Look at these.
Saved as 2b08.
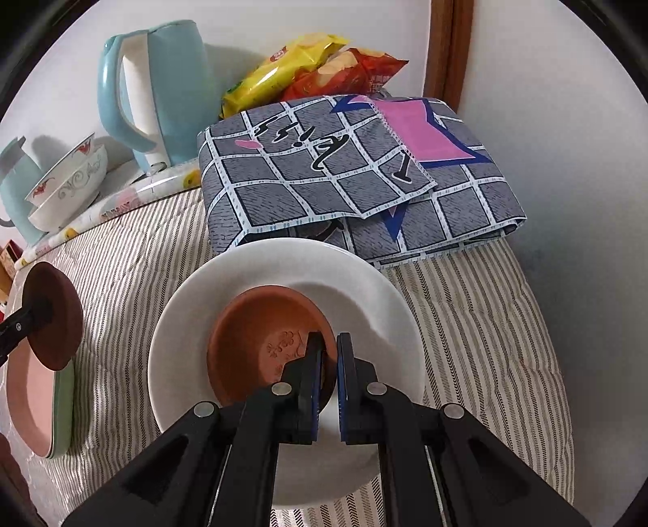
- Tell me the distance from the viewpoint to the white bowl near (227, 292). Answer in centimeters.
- Its depth is about 12.3 centimetres.
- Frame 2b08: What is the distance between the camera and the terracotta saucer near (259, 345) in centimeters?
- The terracotta saucer near (259, 345) sits about 12.9 centimetres away.
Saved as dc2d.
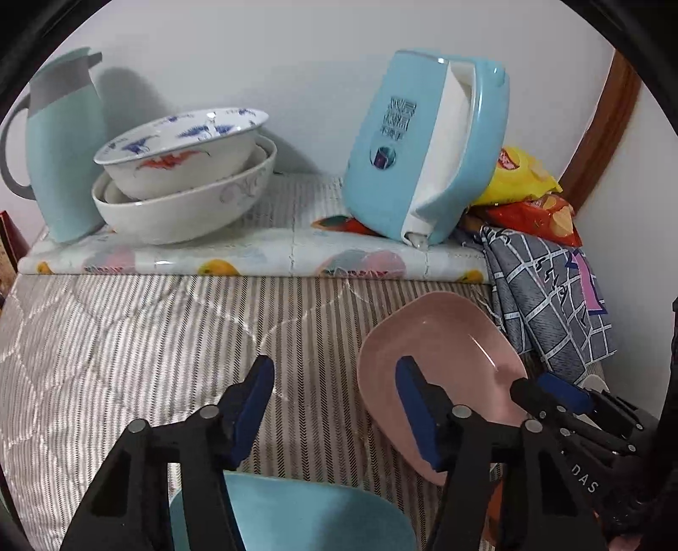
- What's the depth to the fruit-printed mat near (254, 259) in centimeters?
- Looks like 20.7 centimetres.
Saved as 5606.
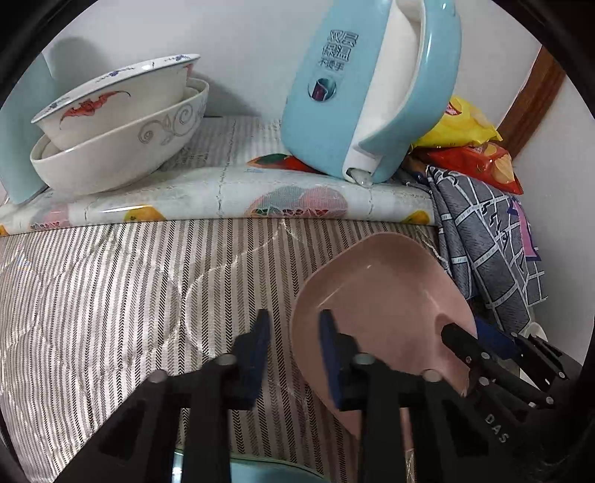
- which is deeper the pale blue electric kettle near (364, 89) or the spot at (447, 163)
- I think the spot at (447, 163).
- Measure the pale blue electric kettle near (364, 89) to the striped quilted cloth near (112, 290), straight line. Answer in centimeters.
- Best guess: 24.7 centimetres.
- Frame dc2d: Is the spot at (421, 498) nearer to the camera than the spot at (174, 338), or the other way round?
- Should be the spot at (421, 498).
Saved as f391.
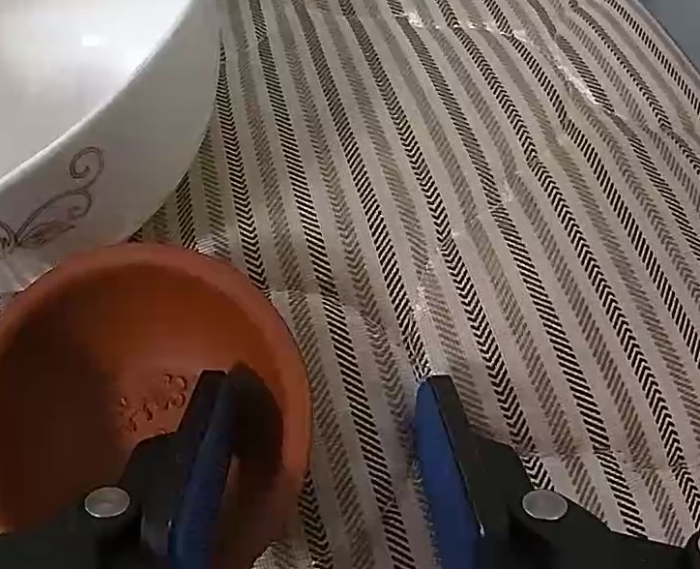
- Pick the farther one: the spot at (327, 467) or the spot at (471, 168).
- the spot at (471, 168)
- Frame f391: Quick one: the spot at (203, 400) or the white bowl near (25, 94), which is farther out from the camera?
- The white bowl near (25, 94), by depth.
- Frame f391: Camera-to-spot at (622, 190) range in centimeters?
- About 14.9 centimetres.
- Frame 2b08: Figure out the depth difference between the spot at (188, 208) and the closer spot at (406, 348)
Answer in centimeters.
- 13.1 centimetres more distance.
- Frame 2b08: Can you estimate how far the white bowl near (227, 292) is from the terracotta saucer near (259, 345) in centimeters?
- That's roughly 3.4 centimetres.
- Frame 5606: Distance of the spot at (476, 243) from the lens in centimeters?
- Looks like 15.9 centimetres.
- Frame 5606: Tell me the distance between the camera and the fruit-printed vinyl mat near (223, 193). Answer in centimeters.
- Looks like 15.8 centimetres.
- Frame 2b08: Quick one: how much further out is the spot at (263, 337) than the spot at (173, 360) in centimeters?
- It's 3.2 centimetres farther away.
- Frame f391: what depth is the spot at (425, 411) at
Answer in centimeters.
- The spot at (425, 411) sits about 10.6 centimetres away.
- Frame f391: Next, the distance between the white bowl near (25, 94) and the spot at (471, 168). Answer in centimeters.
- Around 13.8 centimetres, point to point.
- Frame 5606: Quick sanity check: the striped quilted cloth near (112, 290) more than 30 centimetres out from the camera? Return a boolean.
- False
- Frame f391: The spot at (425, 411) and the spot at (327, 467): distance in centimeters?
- approx 3.0 centimetres
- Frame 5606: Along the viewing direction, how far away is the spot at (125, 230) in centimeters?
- 15.3 centimetres or so.
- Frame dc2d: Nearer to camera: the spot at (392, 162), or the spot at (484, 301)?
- The closer one is the spot at (392, 162).
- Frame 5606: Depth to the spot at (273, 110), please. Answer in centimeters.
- Close to 27.7 centimetres.
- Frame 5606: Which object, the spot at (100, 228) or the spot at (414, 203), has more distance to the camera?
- The more distant is the spot at (414, 203).
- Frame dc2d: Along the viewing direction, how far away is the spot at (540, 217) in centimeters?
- It's 26.2 centimetres away.
